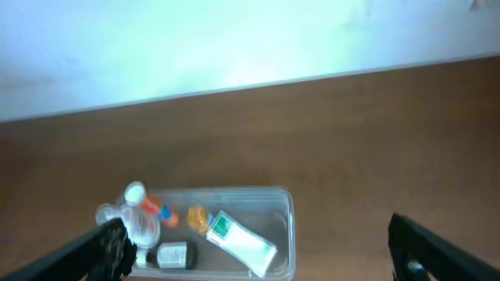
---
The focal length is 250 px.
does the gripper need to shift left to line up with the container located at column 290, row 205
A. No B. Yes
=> A
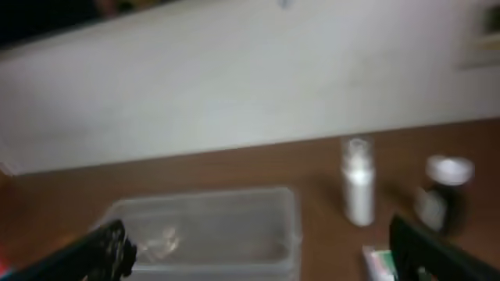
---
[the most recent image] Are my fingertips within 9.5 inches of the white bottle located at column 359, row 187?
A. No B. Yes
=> A
